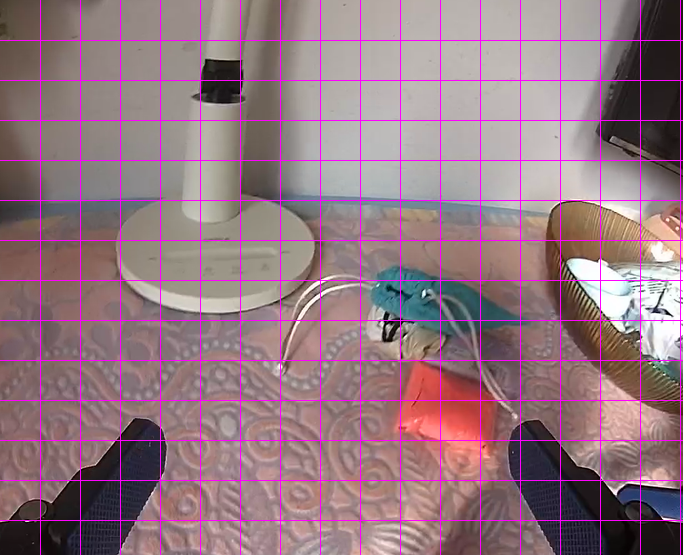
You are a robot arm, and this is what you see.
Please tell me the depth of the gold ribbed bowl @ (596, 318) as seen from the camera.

Around 25.8 cm.

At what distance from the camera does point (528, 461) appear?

9.2 cm or so.

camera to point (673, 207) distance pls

It's about 50.8 cm away.

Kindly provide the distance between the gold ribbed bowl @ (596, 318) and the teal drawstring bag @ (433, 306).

I'd say 13.5 cm.

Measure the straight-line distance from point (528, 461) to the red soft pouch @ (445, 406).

The distance is about 14.8 cm.

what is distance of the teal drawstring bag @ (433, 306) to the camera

Looks like 22.8 cm.

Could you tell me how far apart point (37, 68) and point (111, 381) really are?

Around 28.7 cm, point to point.

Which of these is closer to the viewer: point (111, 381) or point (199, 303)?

Pretty sure it's point (111, 381).

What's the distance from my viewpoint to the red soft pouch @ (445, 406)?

23.6 cm from the camera.

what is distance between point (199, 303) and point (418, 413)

15.4 cm

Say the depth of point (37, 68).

26.2 cm.

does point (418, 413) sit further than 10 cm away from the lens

Yes.

